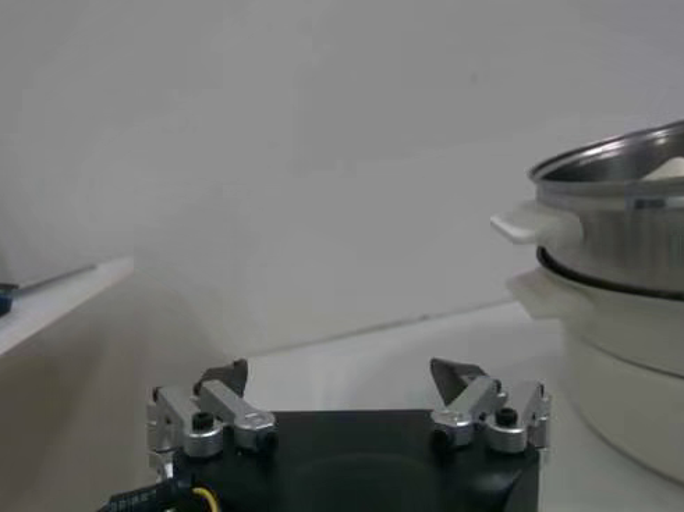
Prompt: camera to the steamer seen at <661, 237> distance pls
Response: 27.2 cm.

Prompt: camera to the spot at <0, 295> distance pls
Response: 44.2 cm.

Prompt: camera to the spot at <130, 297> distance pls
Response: 72.2 cm.

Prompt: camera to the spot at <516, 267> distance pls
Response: 68.9 cm.

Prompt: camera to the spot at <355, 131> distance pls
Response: 65.1 cm.

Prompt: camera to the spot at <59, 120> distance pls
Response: 66.1 cm.

